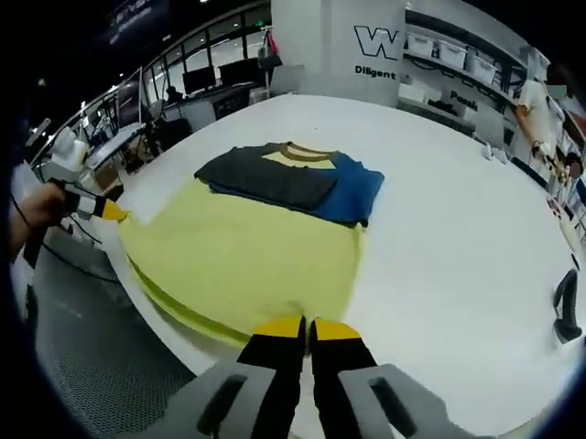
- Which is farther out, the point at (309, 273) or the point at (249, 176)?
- The point at (249, 176)
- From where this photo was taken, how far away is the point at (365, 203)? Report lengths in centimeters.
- 28 cm
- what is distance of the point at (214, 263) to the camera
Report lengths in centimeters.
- 22 cm
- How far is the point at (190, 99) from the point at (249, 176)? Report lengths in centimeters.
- 244 cm
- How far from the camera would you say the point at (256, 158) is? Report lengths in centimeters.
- 39 cm
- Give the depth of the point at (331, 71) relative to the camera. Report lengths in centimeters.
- 193 cm
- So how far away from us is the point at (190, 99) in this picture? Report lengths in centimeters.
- 171 cm
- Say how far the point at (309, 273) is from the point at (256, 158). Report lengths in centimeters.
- 29 cm
